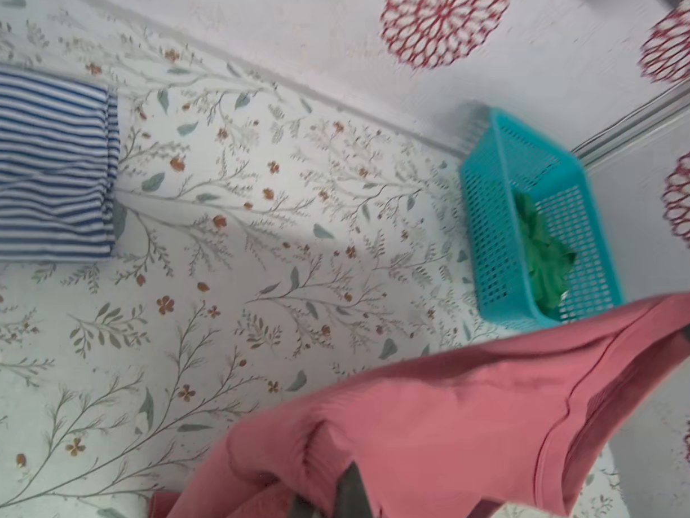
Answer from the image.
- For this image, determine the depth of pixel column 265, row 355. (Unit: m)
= 0.384
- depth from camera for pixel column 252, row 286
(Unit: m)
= 0.406
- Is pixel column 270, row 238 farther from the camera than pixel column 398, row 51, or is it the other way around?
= pixel column 398, row 51
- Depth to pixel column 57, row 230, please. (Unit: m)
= 0.309
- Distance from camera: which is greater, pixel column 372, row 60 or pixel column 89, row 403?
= pixel column 372, row 60
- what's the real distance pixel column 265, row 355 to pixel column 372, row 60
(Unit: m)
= 0.431
